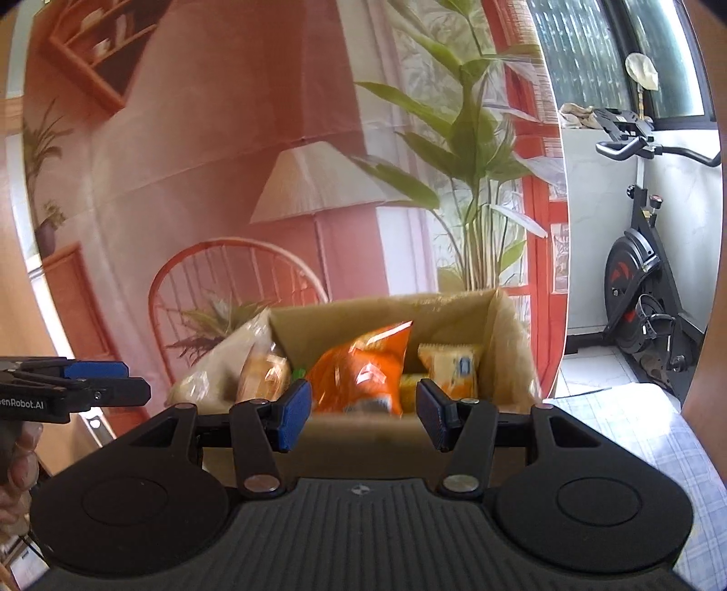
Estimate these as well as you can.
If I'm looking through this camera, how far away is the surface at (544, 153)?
That's 53.8 cm.
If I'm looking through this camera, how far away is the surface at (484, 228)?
That's 58.3 cm.
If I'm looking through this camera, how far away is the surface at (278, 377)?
That's 32.9 cm.
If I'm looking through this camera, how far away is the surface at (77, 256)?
That's 58.0 cm.
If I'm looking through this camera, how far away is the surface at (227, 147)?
That's 53.0 cm.
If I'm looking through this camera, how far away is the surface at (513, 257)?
That's 60.3 cm.
